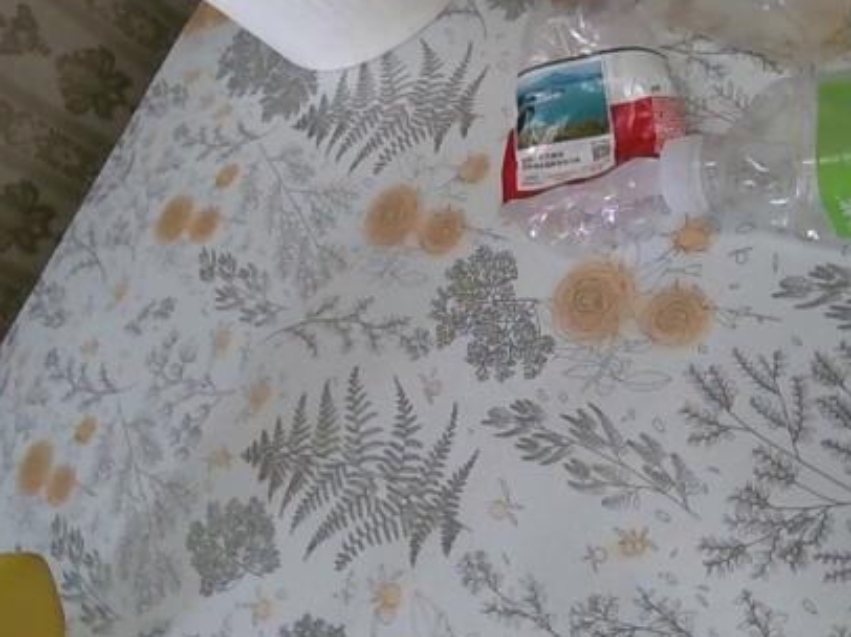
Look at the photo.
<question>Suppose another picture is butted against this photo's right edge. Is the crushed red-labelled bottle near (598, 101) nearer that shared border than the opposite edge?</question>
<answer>yes</answer>
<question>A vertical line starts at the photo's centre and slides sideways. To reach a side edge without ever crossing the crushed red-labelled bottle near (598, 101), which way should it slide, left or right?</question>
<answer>left</answer>
